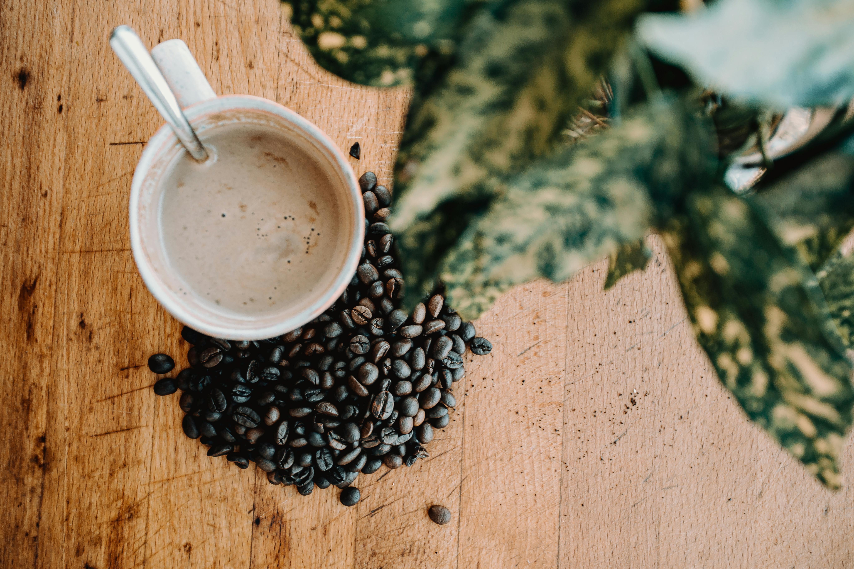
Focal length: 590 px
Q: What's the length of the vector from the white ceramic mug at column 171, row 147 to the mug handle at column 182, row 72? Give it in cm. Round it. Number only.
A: 3
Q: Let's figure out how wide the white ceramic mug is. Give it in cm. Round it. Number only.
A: 8
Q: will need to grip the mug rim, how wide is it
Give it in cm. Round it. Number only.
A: 8
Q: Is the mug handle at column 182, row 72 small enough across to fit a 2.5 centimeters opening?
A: yes
